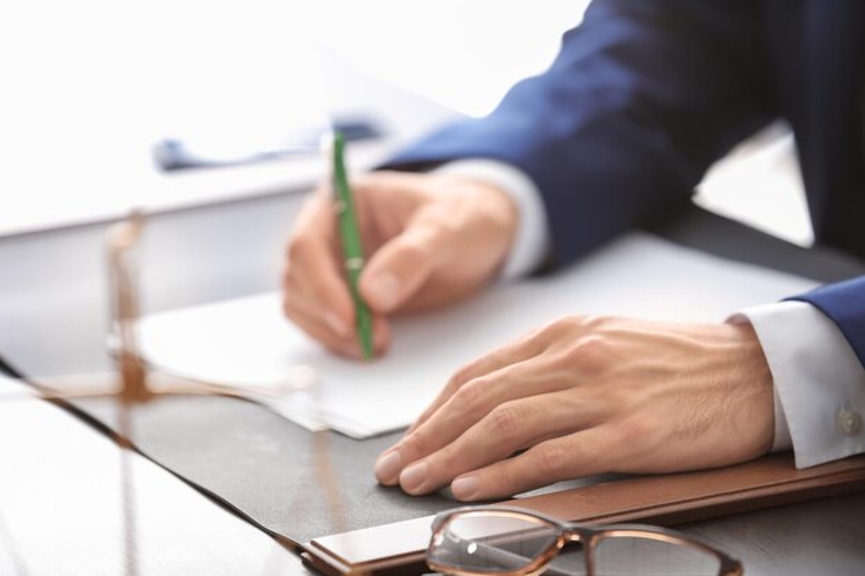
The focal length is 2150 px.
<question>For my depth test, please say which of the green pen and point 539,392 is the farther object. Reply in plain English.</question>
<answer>Seen from the camera, of the green pen and point 539,392 the further one is the green pen.</answer>
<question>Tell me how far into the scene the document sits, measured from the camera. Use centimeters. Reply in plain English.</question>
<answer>The document has a depth from the camera of 92.8 centimeters.</answer>
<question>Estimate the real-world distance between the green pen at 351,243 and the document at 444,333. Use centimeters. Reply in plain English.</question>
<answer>A straight line from the green pen at 351,243 to the document at 444,333 would be 6.0 centimeters long.</answer>
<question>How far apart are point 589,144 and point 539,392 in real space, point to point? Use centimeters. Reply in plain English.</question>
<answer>The distance from point 589,144 to point 539,392 is 29.6 centimeters.</answer>
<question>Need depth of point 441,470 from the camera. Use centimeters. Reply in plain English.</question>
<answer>Point 441,470 is at a depth of 75.8 centimeters.</answer>
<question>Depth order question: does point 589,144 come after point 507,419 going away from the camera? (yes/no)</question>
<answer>yes</answer>
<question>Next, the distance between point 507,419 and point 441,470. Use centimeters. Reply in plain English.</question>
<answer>As the crow flies, point 507,419 to point 441,470 is 3.0 centimeters.</answer>
